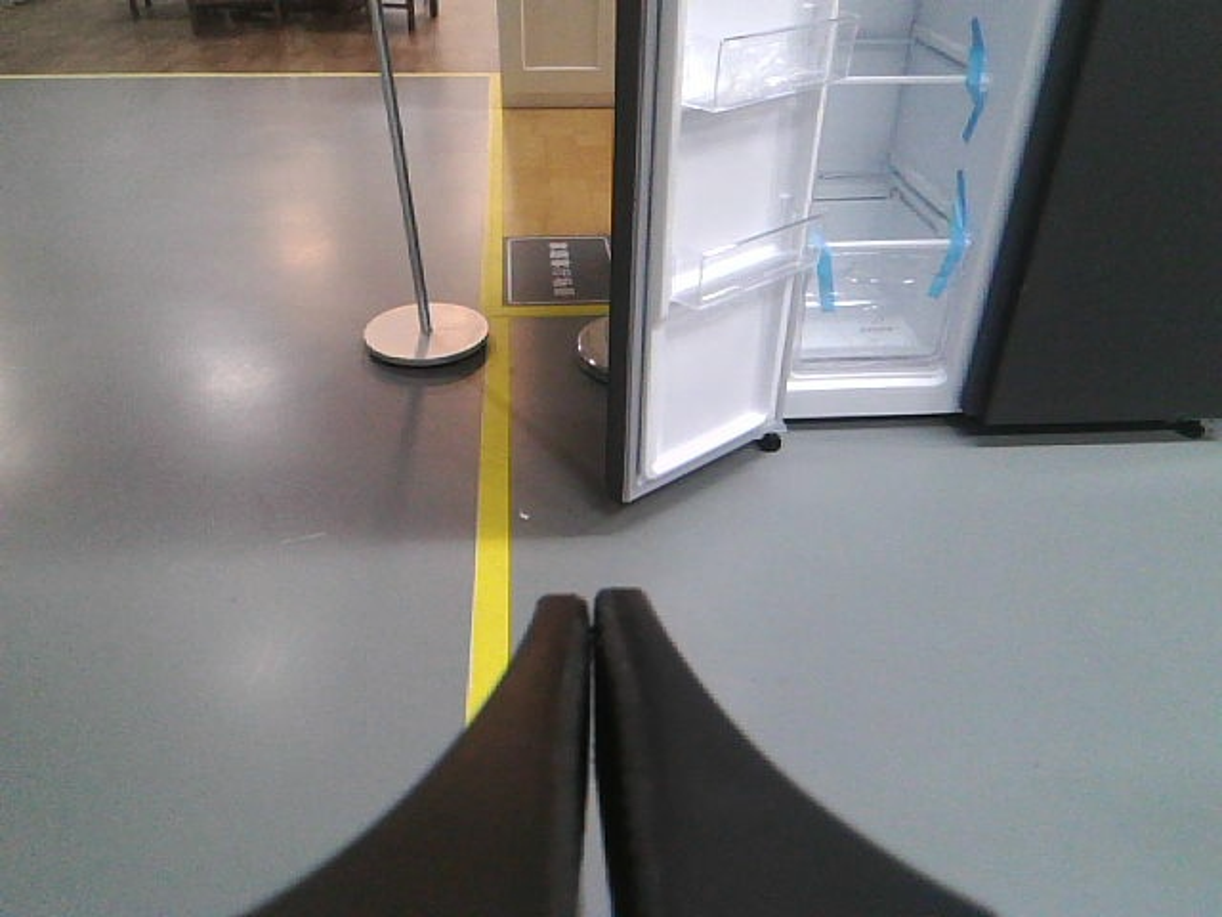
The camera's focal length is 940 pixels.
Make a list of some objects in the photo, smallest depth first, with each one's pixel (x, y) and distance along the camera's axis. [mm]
- black refrigerator: [988, 211], 1612 mm
- open white refrigerator: [858, 297], 1709 mm
- metal stand round base: [394, 337], 2059 mm

